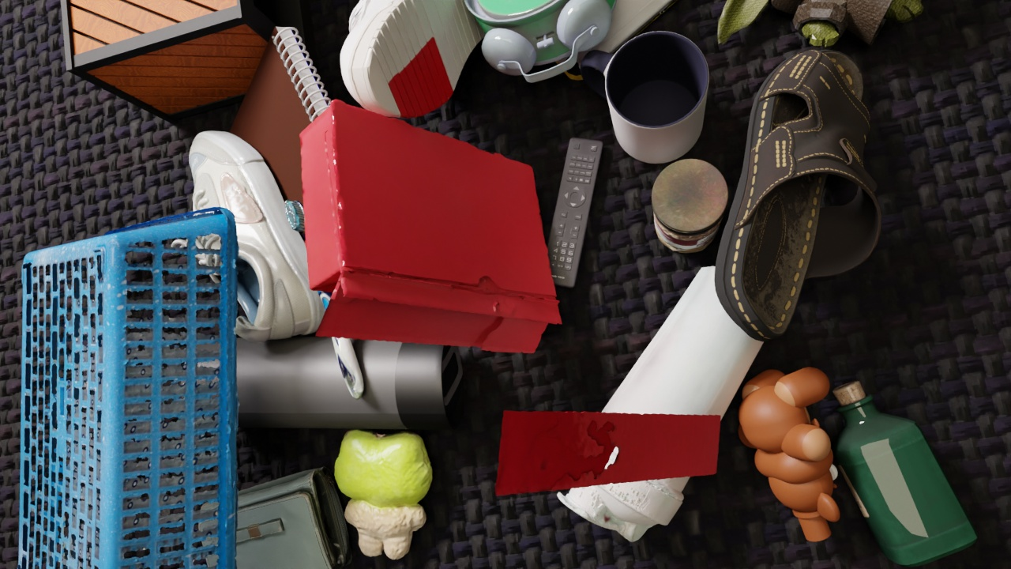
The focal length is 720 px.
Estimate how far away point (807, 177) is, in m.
0.50
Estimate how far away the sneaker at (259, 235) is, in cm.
66.1
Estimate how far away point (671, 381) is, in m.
0.53
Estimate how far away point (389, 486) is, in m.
0.62
